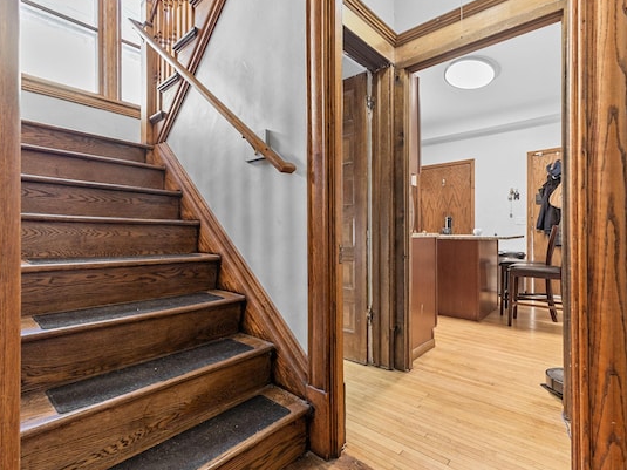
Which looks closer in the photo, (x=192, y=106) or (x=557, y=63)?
(x=192, y=106)

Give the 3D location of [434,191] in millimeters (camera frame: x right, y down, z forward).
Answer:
(2011, -732, 5887)

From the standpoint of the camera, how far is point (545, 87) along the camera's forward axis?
4217 mm

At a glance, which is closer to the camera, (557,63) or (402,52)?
(402,52)

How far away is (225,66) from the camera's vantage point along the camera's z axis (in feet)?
6.27

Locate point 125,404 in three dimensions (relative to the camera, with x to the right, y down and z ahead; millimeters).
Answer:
(-597, 539, 1051)

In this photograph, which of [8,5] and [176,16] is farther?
[176,16]

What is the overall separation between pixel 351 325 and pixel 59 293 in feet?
5.84

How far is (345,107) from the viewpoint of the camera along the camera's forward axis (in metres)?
2.44

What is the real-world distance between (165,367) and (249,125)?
1.19m

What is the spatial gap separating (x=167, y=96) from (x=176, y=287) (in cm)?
154

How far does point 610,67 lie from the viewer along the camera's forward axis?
27.0 inches

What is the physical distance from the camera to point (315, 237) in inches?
54.9

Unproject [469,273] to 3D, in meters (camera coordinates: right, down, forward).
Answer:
(1.54, 0.38, 3.51)

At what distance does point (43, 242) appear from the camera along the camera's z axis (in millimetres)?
1424

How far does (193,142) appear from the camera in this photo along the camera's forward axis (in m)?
2.12

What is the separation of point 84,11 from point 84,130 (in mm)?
1207

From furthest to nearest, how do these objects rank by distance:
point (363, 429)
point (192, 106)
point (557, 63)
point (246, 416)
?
point (557, 63) → point (192, 106) → point (363, 429) → point (246, 416)

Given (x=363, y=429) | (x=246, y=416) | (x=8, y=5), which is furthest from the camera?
(x=363, y=429)

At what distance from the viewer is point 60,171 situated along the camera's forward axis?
186cm

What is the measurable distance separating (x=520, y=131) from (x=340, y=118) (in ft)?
15.5

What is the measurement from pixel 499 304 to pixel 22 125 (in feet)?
15.5

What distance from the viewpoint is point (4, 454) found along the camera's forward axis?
23.7 inches
